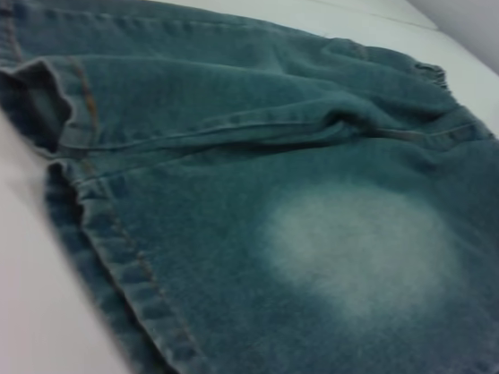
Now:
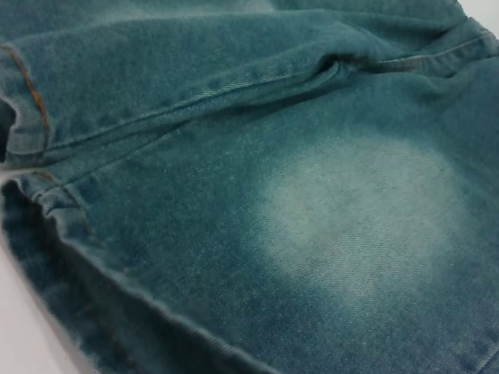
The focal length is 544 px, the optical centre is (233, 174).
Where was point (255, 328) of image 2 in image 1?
[259, 319]
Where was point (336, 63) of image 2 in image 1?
[341, 122]
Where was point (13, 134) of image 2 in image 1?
[68, 128]
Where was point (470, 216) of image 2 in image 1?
[461, 266]
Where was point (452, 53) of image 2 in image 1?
[446, 134]
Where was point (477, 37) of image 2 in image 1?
[468, 123]
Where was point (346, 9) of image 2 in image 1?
[351, 86]
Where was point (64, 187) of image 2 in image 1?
[99, 180]
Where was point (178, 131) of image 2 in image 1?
[199, 154]
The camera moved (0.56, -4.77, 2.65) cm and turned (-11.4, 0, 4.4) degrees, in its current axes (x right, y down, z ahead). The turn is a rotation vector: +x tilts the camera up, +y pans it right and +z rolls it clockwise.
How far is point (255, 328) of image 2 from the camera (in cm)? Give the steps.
Match in image 1: (259, 319)
Lens distortion: small
Corrected for the turn = (259, 319) rotated by (11.4, 0, -4.4) degrees = (265, 205)
Shift in y = 205 - 328 = -123 px
Pixels from centre = 205 - 174 = 31 px
Depth = (focal length · move down - pixels from centre · move ahead) / shift = (544 · (-4.77) - 31 · 2.65) / (-123) = (-2594.88 - 82.15) / (-123) = -2677.03 / (-123) = 21.8 cm
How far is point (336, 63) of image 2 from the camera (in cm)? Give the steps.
Match in image 1: (341, 122)
Lens distortion: small
Corrected for the turn = (341, 122) rotated by (11.4, 0, -4.4) degrees = (337, 1)
Shift in y = 1 - 63 = -62 px
Pixels from centre = 1 - 174 = -173 px
Depth = (focal length · move down - pixels from centre · move ahead) / shift = (544 · (-4.77) - (-173) · 2.65) / (-62) = (-2594.88 - (-458.45)) / (-62) = -2136.43 / (-62) = 34.5 cm
